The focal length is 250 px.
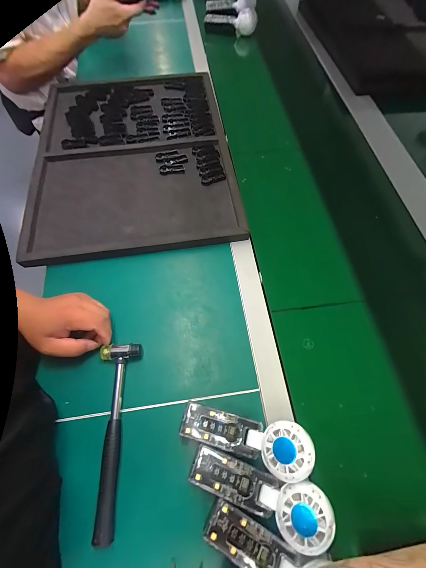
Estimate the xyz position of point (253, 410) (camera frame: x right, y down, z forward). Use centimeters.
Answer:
(6.0, 18.6, 36.7)

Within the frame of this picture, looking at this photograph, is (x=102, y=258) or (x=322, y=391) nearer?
(x=102, y=258)

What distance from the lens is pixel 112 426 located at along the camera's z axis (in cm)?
34.3

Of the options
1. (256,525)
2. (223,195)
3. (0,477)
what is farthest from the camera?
(223,195)

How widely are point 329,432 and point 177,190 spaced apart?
0.607 m

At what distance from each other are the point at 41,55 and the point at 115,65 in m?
0.241

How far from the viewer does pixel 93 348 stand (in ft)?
1.250

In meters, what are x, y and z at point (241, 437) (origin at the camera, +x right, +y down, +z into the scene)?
(0.038, 0.204, 0.330)

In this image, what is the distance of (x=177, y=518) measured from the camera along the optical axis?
31.3cm

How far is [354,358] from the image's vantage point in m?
0.534

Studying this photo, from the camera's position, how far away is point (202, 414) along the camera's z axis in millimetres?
339

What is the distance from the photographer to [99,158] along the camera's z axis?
567mm

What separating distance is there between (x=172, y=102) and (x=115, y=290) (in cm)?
52.2

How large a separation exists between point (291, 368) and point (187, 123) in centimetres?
64.9

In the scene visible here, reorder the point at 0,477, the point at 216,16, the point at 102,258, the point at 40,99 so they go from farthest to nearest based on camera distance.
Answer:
the point at 216,16 > the point at 40,99 > the point at 102,258 > the point at 0,477

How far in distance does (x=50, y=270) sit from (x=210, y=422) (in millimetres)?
389

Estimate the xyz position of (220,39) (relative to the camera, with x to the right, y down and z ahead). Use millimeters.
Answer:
(25, -834, 847)

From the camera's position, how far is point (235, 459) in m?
0.320

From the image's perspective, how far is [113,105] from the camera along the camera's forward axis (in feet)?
2.120

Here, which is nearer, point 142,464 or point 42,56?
point 142,464

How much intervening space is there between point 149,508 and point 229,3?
1.411 metres

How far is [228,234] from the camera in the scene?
476mm

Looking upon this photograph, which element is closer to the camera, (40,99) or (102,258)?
(102,258)
